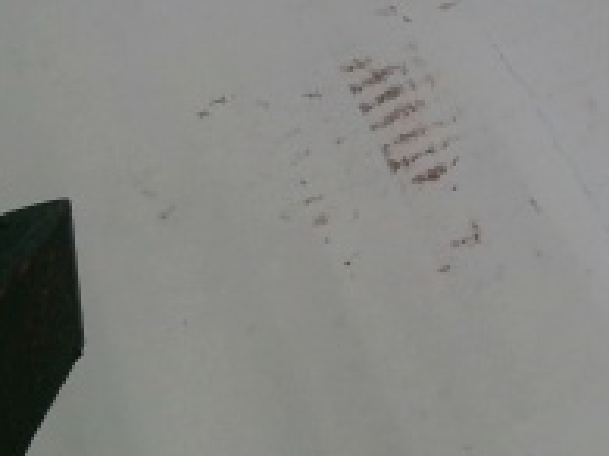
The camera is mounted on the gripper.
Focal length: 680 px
Need depth of the point at [576, 245] from the camera. Measure in metres. Just the number.
0.299

Taking 0.4 m as the threshold, is the point at [363, 157] beyond it from the camera?
No

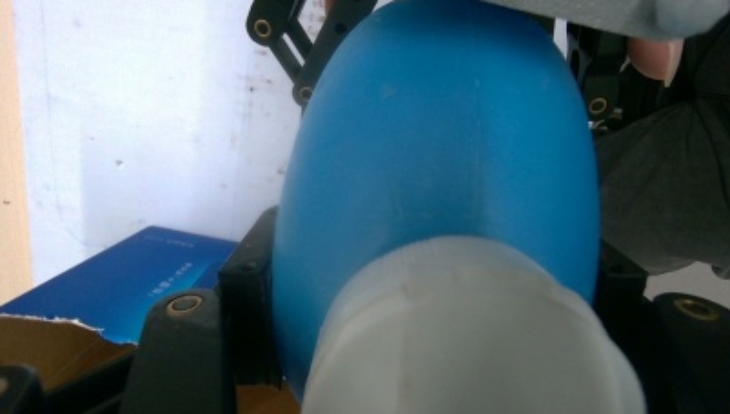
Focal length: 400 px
Need depth of the point at [11, 44] from the camera. Measure in metres. Just the number.
0.351

Taking 0.2 m as the threshold, is the point at [162, 204] beyond it from the camera?
Yes

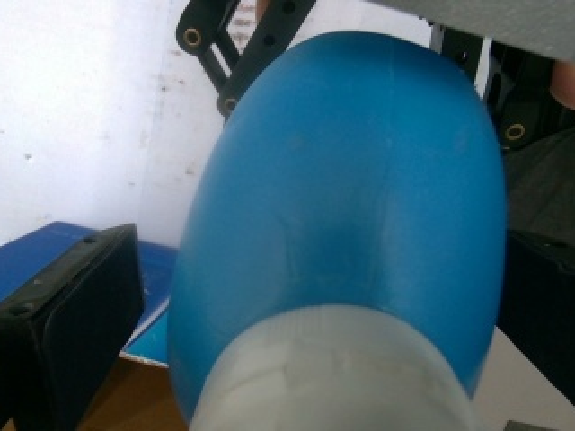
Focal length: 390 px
Need depth of the point at [47, 291] from the camera. Measure in metres. Just the number.
0.077

Taking 0.17 m as the threshold, is the point at [525, 130] beyond it from the camera?
No

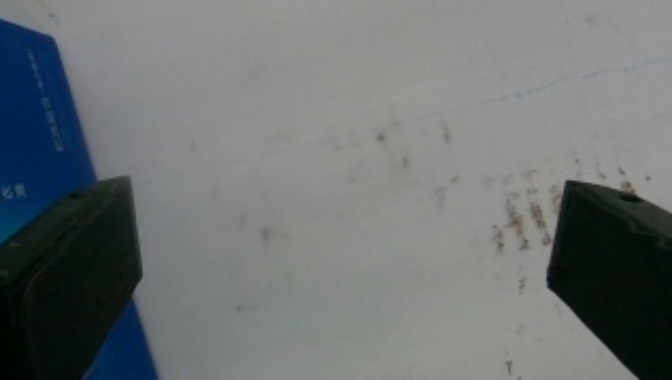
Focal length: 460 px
Need depth of the point at [228, 204] from the camera. Measure in metres. Just the number.
0.235

Taking 0.1 m as the threshold, is the point at [609, 170] beyond it from the camera?
Yes

